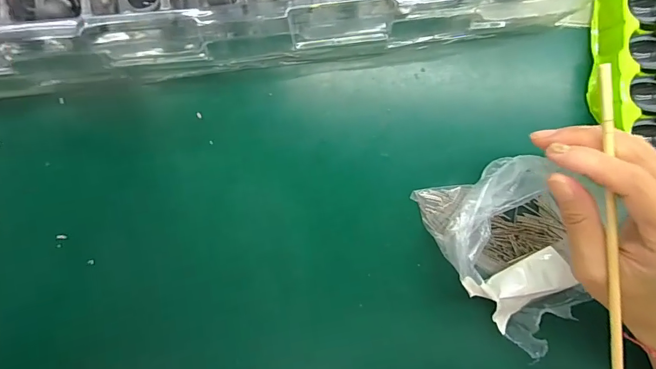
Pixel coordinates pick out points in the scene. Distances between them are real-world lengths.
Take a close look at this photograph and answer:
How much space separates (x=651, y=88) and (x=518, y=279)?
0.567 ft

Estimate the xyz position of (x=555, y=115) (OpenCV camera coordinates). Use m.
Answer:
(0.174, -0.053, 0.306)

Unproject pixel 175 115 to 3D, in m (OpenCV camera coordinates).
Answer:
(-0.108, -0.050, 0.302)

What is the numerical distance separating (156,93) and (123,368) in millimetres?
208

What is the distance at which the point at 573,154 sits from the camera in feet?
0.709

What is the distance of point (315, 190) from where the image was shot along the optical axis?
30.6 centimetres

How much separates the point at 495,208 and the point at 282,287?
6.35 inches

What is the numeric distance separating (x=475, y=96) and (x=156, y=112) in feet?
0.767

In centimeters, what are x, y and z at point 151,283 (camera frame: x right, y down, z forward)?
(-13.2, 7.4, 32.4)

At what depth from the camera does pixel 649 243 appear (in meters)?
0.207

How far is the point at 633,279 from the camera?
0.720 feet

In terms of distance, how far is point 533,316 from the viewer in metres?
0.307

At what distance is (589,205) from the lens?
0.724 feet

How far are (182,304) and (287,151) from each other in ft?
0.466

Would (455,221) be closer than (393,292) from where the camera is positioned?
Yes

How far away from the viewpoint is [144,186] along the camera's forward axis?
312 millimetres

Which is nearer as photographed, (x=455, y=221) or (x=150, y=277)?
(x=455, y=221)

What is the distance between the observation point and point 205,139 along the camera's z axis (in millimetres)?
303

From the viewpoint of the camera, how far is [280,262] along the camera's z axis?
309mm

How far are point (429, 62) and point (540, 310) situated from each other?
7.96 inches
